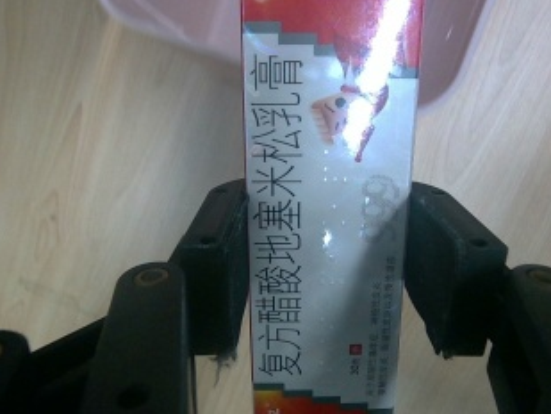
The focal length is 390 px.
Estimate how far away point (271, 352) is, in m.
0.10
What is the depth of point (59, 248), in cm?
31.0
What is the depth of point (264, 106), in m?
0.09
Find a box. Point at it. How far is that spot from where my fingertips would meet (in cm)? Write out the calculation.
Where the fingertips would meet: pixel (325, 222), depth ~ 11.2 cm
Box: pixel (330, 34), depth ~ 8.6 cm
Ahead = object depth - fingertip depth = 8.6 - 11.2 = -2.6 cm
Right of the fingertips ~ -0.1 cm
Down from the fingertips ~ -4.3 cm
Total distance = sqrt(ahead**2 + right**2 + down**2) = sqrt((-2.6)**2 + (-0.1)**2 + (-4.3)**2) = 5.0 cm
